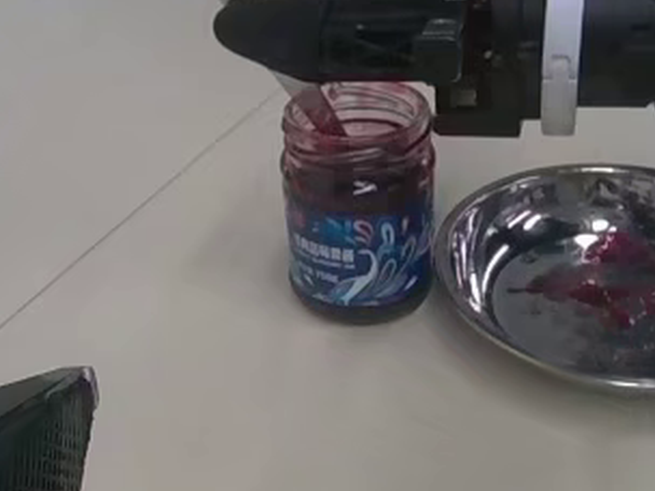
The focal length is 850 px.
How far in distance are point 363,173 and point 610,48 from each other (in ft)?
0.28

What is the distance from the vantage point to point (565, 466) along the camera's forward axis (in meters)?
0.27

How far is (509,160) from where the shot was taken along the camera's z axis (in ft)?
1.40

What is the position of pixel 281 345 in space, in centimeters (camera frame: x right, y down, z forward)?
(-1.8, 3.9, 32.3)

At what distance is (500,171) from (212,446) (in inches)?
8.33

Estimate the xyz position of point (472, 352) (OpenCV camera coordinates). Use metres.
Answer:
(0.053, 0.040, 0.313)

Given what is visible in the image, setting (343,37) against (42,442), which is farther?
(343,37)

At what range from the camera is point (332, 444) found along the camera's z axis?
281 millimetres

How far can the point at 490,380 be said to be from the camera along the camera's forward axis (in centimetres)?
30.0

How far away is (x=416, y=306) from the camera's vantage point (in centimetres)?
33.3

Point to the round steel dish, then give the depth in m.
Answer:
[640,240], 0.346 m

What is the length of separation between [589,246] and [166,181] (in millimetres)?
206

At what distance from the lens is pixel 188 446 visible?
28.3 centimetres

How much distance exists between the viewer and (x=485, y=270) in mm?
336

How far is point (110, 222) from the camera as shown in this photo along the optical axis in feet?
1.32

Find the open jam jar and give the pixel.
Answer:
(360, 199)

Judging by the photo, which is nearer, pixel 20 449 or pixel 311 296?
pixel 20 449

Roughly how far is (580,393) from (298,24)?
0.508 feet
